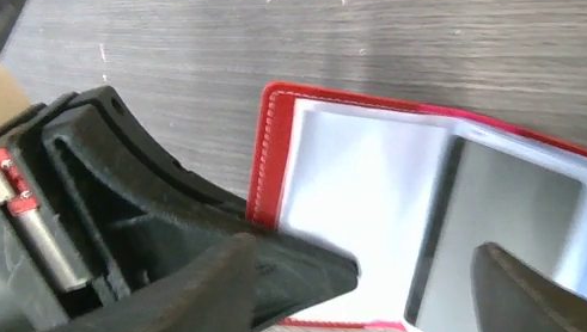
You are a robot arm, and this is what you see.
Query: I want to know how far point (352,41) is from the sleeves located at (366,186).
Result: about 7.4 cm
Query: quick check: point (500,329) or the sleeves located at (366,186) closer to cam?
Result: point (500,329)
Query: Calculate the distance from point (385,184) to point (572,109).
Result: about 7.3 cm
Query: i need the depth for point (305,330)
Result: about 28.4 cm
Query: checking depth order, point (59,263) or point (385,184) nearer the camera?
Result: point (59,263)
